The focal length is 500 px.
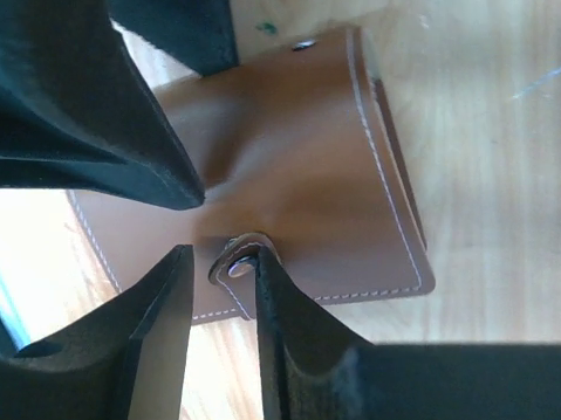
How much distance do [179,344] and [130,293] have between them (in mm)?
25

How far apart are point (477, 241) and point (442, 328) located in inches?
1.40

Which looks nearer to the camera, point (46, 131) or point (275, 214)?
point (46, 131)

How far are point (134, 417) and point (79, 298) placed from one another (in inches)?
6.44

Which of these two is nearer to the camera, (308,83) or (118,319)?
(118,319)

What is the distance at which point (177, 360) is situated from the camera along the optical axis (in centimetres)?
11.8

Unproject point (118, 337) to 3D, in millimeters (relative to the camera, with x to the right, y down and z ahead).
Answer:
(-26, 20, 80)

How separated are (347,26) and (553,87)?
54 millimetres

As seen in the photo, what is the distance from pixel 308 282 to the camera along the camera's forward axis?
14.9cm

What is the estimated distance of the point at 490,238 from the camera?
15.4 centimetres

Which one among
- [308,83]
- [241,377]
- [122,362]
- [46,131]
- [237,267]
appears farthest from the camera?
[241,377]

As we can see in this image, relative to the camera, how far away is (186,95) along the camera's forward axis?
140 millimetres

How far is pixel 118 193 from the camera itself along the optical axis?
121mm

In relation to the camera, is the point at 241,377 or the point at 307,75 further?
the point at 241,377

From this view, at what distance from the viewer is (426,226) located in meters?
0.158

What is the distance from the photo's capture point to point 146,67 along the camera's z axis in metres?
0.158

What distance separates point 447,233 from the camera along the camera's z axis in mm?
157

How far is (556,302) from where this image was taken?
15.8 cm

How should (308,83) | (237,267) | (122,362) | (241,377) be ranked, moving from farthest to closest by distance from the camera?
1. (241,377)
2. (237,267)
3. (308,83)
4. (122,362)

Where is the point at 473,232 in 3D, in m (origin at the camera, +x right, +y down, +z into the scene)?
(0.057, 0.006, 0.155)

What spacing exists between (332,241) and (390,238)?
0.051 ft

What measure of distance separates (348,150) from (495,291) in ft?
0.238

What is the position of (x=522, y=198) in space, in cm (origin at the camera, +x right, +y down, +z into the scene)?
(6.7, -0.3, 14.6)
